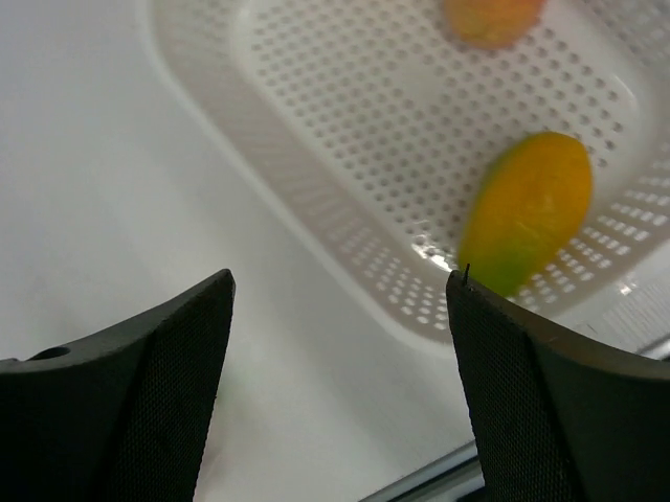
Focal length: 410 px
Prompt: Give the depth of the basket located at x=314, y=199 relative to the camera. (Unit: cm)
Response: approx. 30.0 centimeters

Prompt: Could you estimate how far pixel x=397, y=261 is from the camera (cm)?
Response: approx. 31.1 centimeters

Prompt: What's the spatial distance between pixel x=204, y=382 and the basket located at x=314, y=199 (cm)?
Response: approx. 18.8 centimeters

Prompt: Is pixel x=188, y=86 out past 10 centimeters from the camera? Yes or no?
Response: yes

